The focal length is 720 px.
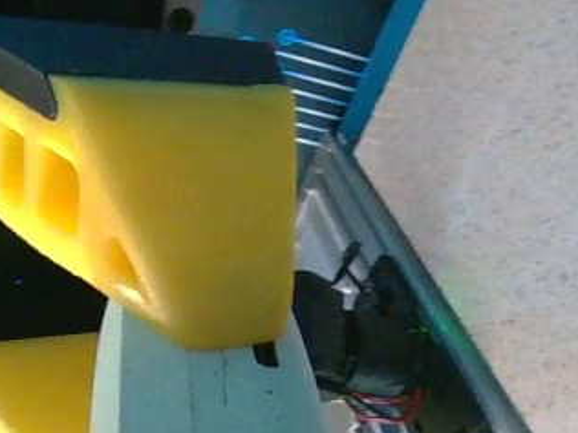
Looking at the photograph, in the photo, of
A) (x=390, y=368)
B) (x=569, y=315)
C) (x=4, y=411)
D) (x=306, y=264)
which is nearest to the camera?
(x=4, y=411)

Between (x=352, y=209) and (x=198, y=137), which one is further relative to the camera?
(x=352, y=209)

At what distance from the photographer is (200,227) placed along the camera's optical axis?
86 millimetres

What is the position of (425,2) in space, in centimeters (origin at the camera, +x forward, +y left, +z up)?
(69.9, -12.9, 20.5)

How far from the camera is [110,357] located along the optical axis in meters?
0.08

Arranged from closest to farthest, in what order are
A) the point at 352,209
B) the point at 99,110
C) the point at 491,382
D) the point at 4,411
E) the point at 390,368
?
the point at 99,110, the point at 4,411, the point at 491,382, the point at 390,368, the point at 352,209

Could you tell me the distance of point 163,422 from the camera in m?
0.08

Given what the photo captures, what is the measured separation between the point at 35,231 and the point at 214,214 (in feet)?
0.09

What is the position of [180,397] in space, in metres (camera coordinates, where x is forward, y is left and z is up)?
(0.079, 0.012, -0.020)

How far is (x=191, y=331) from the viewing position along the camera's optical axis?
83mm

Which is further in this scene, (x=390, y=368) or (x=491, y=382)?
(x=390, y=368)

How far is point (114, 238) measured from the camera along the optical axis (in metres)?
0.09

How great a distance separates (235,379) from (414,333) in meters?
0.50

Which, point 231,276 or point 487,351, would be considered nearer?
point 231,276

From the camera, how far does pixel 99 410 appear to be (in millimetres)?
82

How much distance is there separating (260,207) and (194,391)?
0.080 feet

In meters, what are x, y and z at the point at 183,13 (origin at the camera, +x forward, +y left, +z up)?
(0.153, 0.023, 0.044)

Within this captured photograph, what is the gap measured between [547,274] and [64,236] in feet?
1.43

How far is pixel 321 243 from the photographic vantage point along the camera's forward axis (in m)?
0.79

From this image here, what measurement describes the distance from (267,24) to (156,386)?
0.70 m

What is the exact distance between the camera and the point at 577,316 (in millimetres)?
450

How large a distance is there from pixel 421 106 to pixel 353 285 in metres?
0.18

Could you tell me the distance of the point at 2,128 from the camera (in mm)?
100
